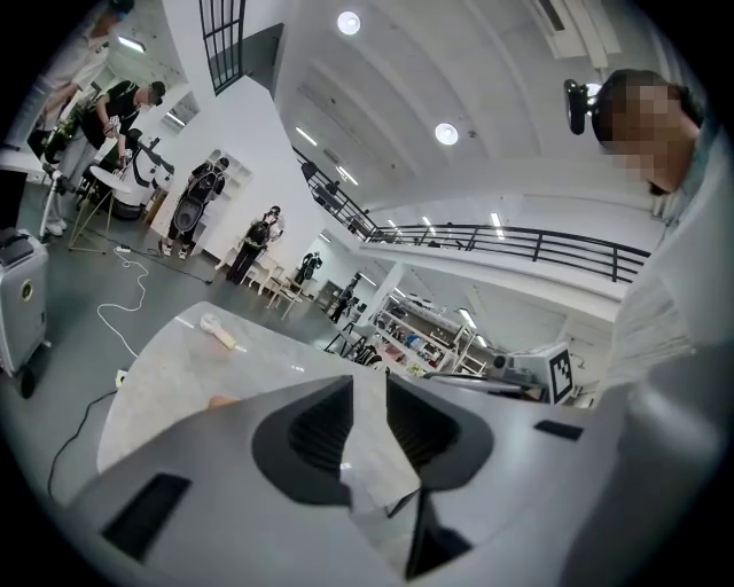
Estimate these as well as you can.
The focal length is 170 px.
What's the as-the-crow-flies distance from pixel <287, 354> to pixel <423, 187>?
[A] 21 feet [B] 9 feet [C] 14 feet [D] 6 feet
[A]
What is the Euclidean distance between pixel <344, 158> and pixel <227, 281>?
[A] 19 feet [B] 9 feet [C] 4 feet [D] 2 feet
[A]
How far is it from pixel <442, 162> over to pixel <304, 358>?
[A] 20 feet [B] 6 feet [C] 3 feet [D] 10 feet
[A]
How far does the camera sit from pixel <227, 281>?
[A] 5 feet [B] 8 feet [C] 2 feet [D] 3 feet
[B]
How far does pixel <287, 354> lie from the point of view of this shot?
[A] 2 feet [B] 4 feet [C] 9 feet
[A]
How far does pixel <423, 187> lie from the point of view of this shot?
[A] 33 feet [B] 9 feet [C] 17 feet [D] 65 feet
[C]
Tell me how far into the scene pixel <304, 358> sits, measured from the camera.
[A] 8 feet [B] 2 feet [C] 4 feet [D] 17 feet
[B]
